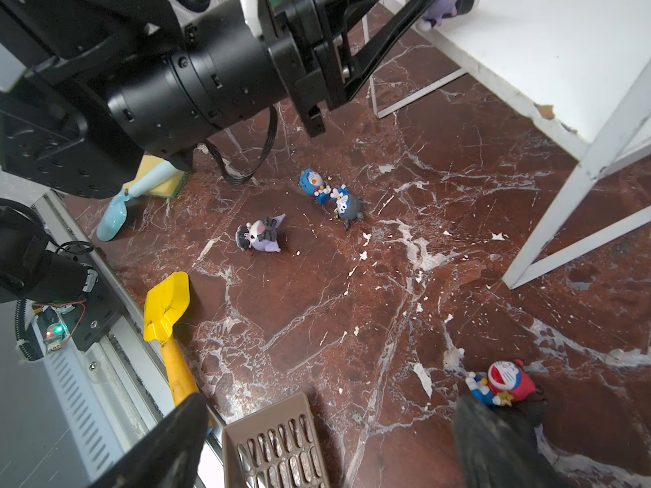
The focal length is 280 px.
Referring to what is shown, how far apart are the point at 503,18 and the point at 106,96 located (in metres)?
0.268

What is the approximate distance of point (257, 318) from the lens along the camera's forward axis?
0.328 meters

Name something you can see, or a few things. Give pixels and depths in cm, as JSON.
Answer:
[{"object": "red-headed figurine", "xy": [505, 377], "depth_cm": 21.7}]

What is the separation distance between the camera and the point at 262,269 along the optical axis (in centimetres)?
35.7

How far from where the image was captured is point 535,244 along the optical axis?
0.658 feet

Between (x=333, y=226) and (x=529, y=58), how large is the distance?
235 mm

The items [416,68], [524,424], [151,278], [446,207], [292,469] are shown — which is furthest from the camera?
[416,68]

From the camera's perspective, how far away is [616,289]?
0.809ft

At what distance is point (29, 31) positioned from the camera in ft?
0.453

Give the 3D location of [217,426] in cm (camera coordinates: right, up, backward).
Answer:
(-11.0, -17.5, -28.5)

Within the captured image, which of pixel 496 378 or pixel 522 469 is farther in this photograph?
pixel 496 378

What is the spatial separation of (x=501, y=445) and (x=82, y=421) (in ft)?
1.446

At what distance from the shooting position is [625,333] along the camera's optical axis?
0.231 metres

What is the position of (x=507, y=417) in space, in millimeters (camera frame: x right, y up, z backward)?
(134, -120, -205)

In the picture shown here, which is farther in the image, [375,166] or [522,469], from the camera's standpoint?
[375,166]

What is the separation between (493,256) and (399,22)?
8.78 inches

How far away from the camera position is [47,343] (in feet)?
1.240

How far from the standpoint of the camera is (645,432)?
7.96 inches
